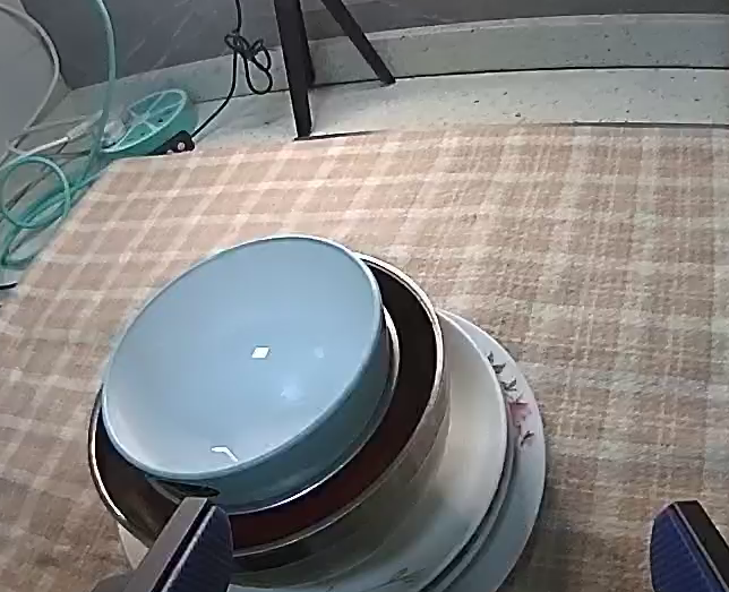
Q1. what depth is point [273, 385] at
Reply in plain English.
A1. Roughly 240 mm.

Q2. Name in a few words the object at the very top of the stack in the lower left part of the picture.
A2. A light blue bowl

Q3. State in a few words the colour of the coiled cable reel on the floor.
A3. Teal green

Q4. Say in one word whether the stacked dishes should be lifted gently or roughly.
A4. Gently

